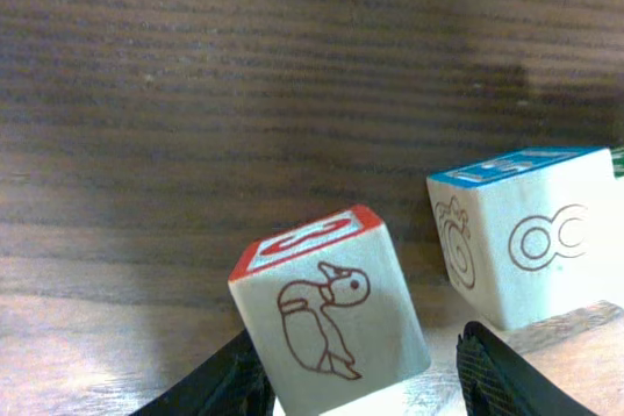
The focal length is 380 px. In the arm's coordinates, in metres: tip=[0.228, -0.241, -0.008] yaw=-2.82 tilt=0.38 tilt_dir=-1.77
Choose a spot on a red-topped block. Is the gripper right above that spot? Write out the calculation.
Red-topped block: at (331, 305)
Spot straight below the gripper: (363, 340)
Gap right in the picture ≈ -0.010 m
Gap up in the picture ≈ 0.019 m
Picture right, in the arm's axes = (cos(yaw), sin(yaw)) = (cos(-2.82), sin(-2.82)) = (-0.949, -0.316)
Picture up, in the arm's axes = (-sin(yaw), cos(yaw)) = (0.316, -0.949)
Move = gap right * picture right + gap up * picture up = -0.010 * (-0.949, -0.316) + 0.019 * (0.316, -0.949) = (0.015, -0.015) m
Goal = tip + move = (0.228, -0.241) + (0.015, -0.015) = (0.243, -0.256) m
Length of the move = sqrt(0.015^2 + (-0.015)^2) = 0.021 m
Lined up (within 0.02 m)? 0.021 >= 0.02, so no
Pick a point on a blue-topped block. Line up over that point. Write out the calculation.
Blue-topped block: at (522, 236)
Spot straight below the gripper: (363, 340)
Gap right in the picture ≈ 0.027 m
Gap up in the picture ≈ 0.030 m
Picture right, in the arm's axes = (cos(yaw), sin(yaw)) = (cos(-2.82), sin(-2.82)) = (-0.949, -0.316)
Picture up, in the arm's axes = (-sin(yaw), cos(yaw)) = (0.316, -0.949)
Move = gap right * picture right + gap up * picture up = 0.027 * (-0.949, -0.316) + 0.030 * (0.316, -0.949) = (-0.016, -0.037) m
Goal = tip + move = (0.228, -0.241) + (-0.016, -0.037) = (0.212, -0.278) m
Length of the move = sqrt((-0.016)^2 + (-0.037)^2) = 0.040 m
Already lined up (within 0.02 m)? 0.040 >= 0.02, so no
